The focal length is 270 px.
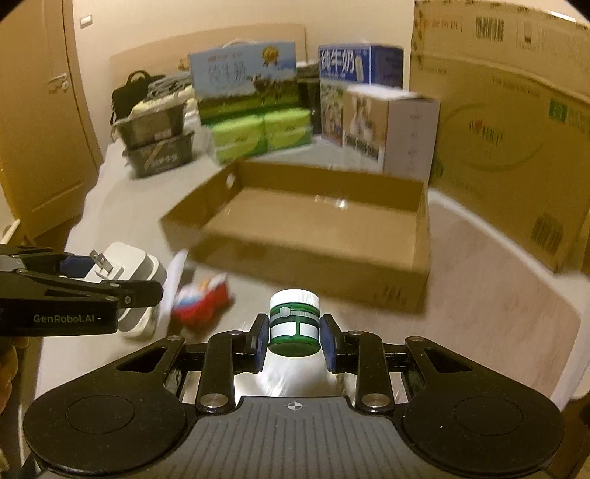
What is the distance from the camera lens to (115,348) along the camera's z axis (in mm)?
261

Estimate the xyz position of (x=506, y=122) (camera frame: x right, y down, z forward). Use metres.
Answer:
(0.326, -0.204, 0.293)

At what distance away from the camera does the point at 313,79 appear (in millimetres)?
673

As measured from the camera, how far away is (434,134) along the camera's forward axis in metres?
0.436

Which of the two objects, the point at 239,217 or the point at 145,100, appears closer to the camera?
the point at 239,217

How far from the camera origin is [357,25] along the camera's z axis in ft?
3.575

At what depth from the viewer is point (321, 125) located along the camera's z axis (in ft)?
2.408

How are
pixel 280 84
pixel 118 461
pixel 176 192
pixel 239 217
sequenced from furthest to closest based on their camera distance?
pixel 280 84 → pixel 176 192 → pixel 239 217 → pixel 118 461

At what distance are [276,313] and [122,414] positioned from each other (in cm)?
9.7

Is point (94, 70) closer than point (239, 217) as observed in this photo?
No

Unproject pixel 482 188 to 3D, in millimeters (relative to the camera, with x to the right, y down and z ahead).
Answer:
(327, -116, 389)

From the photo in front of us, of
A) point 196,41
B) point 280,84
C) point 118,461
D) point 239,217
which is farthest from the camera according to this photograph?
point 196,41

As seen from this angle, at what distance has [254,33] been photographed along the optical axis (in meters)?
1.371

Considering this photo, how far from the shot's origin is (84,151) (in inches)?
52.45

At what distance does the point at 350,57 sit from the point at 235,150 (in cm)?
35.3

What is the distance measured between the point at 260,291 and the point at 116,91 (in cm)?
164.6

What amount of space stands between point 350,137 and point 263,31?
62.30 inches

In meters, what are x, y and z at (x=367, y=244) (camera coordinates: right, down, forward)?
(0.101, -0.014, 0.376)

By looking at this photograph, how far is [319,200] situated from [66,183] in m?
1.882

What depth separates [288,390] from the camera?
0.679ft

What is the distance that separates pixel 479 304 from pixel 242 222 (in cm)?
36.5

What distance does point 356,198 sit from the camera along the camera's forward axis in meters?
0.448

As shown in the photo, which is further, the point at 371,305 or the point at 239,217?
the point at 239,217
